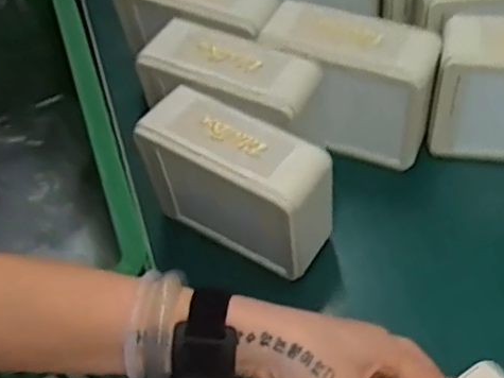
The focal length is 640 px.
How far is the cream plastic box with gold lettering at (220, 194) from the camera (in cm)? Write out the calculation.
Endpoints: (133, 131), (331, 230)
Physical span ≈ 16.9 cm
Span in the image = sqrt((331 - 133)^2 + (230 - 131)^2) = 221 px
Distance from the camera = focal length * physical span / span in the image = 640 * 16.9 / 221 = 48.9 cm
